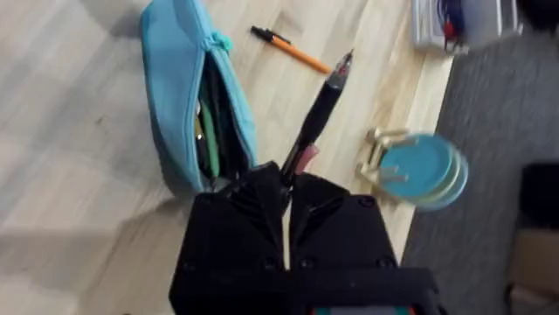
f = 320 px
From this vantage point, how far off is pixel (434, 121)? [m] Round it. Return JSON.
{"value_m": 0.68}
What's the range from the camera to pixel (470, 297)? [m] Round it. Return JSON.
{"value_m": 2.27}
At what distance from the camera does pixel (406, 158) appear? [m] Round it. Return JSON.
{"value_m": 0.52}
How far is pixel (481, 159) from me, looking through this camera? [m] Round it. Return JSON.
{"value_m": 2.43}
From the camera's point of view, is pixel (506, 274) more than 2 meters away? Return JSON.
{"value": true}
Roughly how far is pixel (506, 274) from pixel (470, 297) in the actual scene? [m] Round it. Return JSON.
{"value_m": 0.56}
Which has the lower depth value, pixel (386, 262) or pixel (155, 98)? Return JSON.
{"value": "pixel (386, 262)"}
